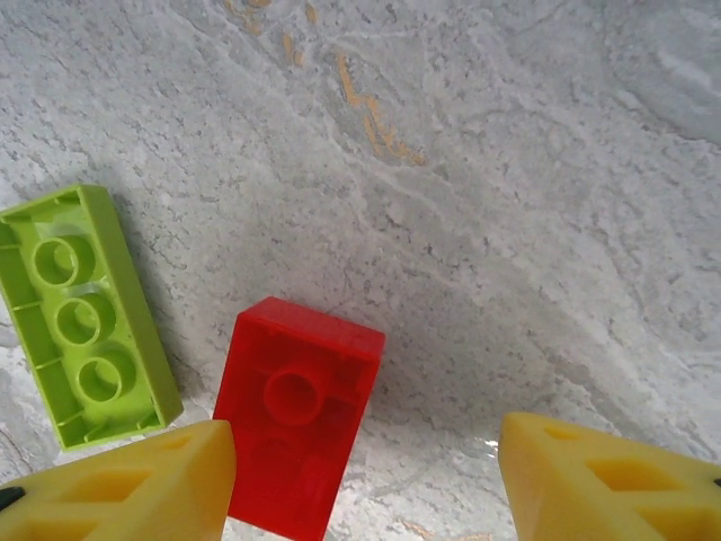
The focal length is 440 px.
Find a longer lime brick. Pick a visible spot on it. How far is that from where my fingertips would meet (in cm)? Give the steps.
Where the fingertips would meet: pixel (367, 437), depth ≈ 9.3 cm
Longer lime brick: pixel (69, 276), depth ≈ 11.4 cm
Ahead = object depth - fingertip depth = 11.4 - 9.3 = 2.1 cm
Right of the fingertips ≈ -7.8 cm
Down from the fingertips ≈ -3.4 cm
Total distance = sqrt(ahead^2 + right^2 + down^2) = sqrt(2.1^2 + (-7.8)^2 + (-3.4)^2) = 8.8 cm
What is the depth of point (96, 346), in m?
0.12
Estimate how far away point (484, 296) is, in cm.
10.9
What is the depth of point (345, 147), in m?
0.11
